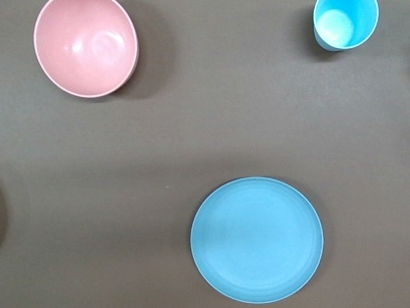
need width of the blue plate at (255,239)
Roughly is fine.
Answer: 204 millimeters
